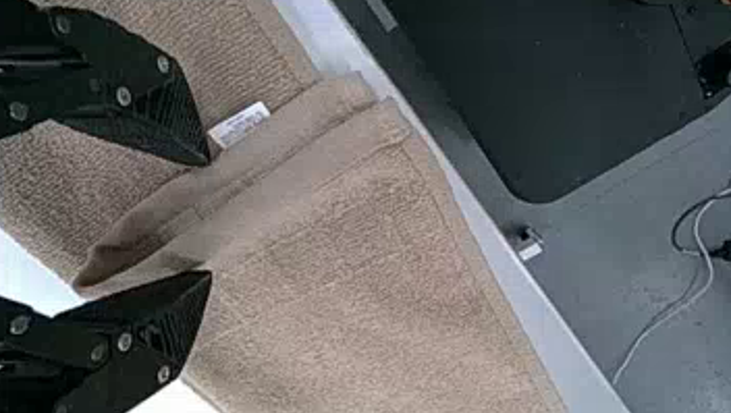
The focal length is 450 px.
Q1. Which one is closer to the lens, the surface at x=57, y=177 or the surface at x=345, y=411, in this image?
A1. the surface at x=57, y=177

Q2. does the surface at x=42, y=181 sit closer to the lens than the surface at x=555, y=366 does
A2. yes

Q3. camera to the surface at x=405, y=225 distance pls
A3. 20.7 centimetres

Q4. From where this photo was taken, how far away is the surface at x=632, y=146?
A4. 68.8 centimetres

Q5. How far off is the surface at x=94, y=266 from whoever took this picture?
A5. 20.0 centimetres

